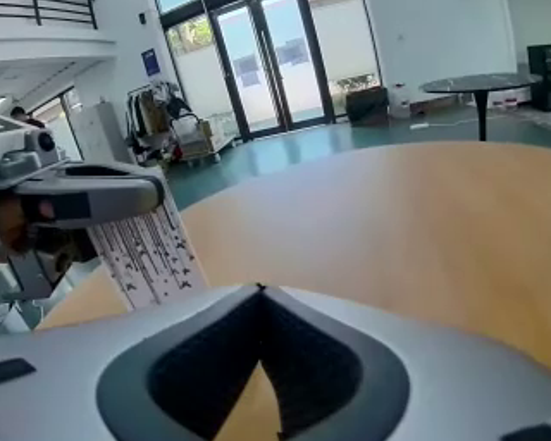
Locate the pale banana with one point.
Not visible.

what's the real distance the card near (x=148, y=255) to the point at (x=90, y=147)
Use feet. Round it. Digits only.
17

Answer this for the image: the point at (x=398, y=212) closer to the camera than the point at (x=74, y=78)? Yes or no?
Yes.

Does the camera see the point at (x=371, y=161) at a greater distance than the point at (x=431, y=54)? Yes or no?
No.

